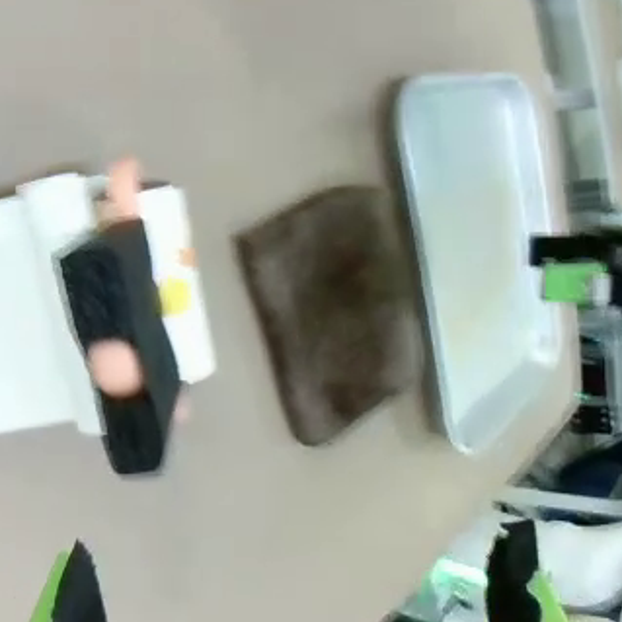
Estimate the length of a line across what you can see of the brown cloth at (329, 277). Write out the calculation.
True span ≈ 16.6 cm
Endpoints: (307, 200), (368, 409)
Apparent span = sqrt((368 - 307)^2 + (409 - 200)^2) = 218 px
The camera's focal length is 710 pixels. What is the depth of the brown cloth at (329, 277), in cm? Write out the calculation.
Depth = focal length * true span / apparent span = 710 * 16.6 / 218 = 54.1 cm
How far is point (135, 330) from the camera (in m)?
0.229
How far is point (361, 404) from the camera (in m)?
0.534
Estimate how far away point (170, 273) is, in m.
0.354
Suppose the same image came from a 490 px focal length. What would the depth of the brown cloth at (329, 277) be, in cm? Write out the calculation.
Depth = focal length * true span / apparent span = 490 * 16.6 / 218 = 37.3 cm
